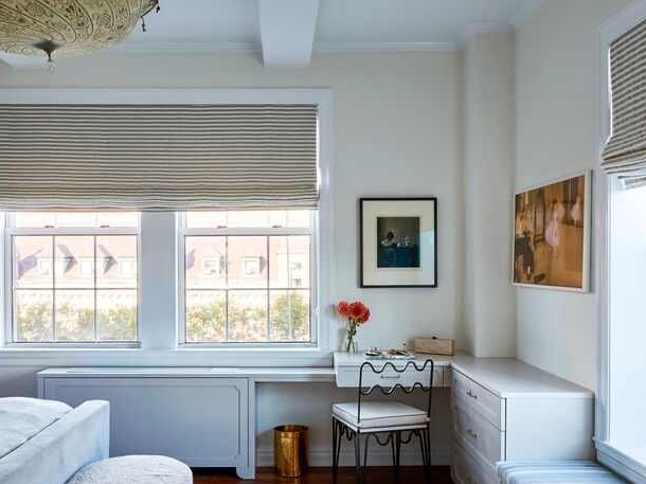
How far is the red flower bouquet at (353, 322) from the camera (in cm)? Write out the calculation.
Endpoints: (340, 300), (353, 350)
Actual span ≈ 33.7 cm
Span in the image = sqrt((353 - 340)^2 + (350 - 300)^2) = 52 px
Focal length ≈ 620 px
Distance = focal length * actual span / span in the image = 620 * 33.7 / 52 = 401.8 cm
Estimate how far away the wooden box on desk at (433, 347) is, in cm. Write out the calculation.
Endpoints: (412, 344), (454, 347)
Actual span ≈ 27.1 cm
Span in the image = sqrt((454 - 412)^2 + (347 - 344)^2) = 42 px
Distance = focal length * actual span / span in the image = 620 * 27.1 / 42 = 400.0 cm
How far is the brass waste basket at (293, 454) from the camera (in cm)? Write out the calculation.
Endpoints: (290, 424), (290, 477)
Actual span ≈ 34.1 cm
Span in the image = 477 - 424 = 53 px
Distance = focal length * actual span / span in the image = 620 * 34.1 / 53 = 398.9 cm
